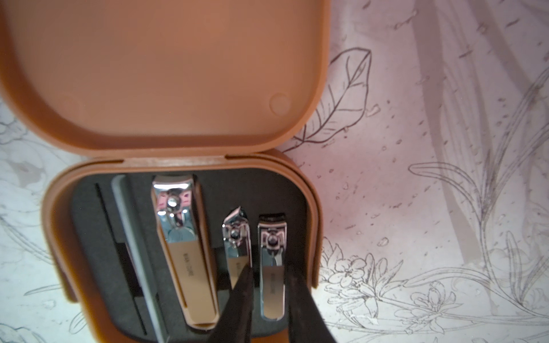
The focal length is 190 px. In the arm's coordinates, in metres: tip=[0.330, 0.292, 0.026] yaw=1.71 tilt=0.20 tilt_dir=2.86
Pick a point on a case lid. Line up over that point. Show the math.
Case lid: pixel (132, 77)
Where the gripper would land: (271, 277)
Error right in the picture ≈ -0.051 m
Error up in the picture ≈ 0.085 m
Picture right, in the arm's axes = (cos(yaw), sin(yaw)) = (cos(1.71), sin(1.71)) = (-0.139, 0.990)
Picture up, in the arm's axes = (-sin(yaw), cos(yaw)) = (-0.990, -0.139)
Move = error right × picture right + error up × picture up = -0.051 × (-0.139, 0.990) + 0.085 × (-0.990, -0.139) = (-0.077, -0.062) m
Target = tip + move = (0.330, 0.292) + (-0.077, -0.062) = (0.253, 0.230) m
Length of the move = √((-0.077)² + (-0.062)²) = 0.099 m
Lined up to begin with (within 0.02 m)? 0.099 ≥ 0.02, so no
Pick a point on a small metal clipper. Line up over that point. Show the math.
Small metal clipper: pixel (176, 192)
Where the gripper would land: (271, 277)
Error right in the picture ≈ -0.038 m
Error up in the picture ≈ 0.046 m
Picture right, in the arm's axes = (cos(yaw), sin(yaw)) = (cos(1.71), sin(1.71)) = (-0.139, 0.990)
Picture up, in the arm's axes = (-sin(yaw), cos(yaw)) = (-0.990, -0.139)
Move = error right × picture right + error up × picture up = -0.038 × (-0.139, 0.990) + 0.046 × (-0.990, -0.139) = (-0.040, -0.044) m
Target = tip + move = (0.330, 0.292) + (-0.040, -0.044) = (0.290, 0.248) m
Length of the move = √((-0.040)² + (-0.044)²) = 0.059 m
Lined up to begin with (within 0.02 m)? 0.059 ≥ 0.02, so no
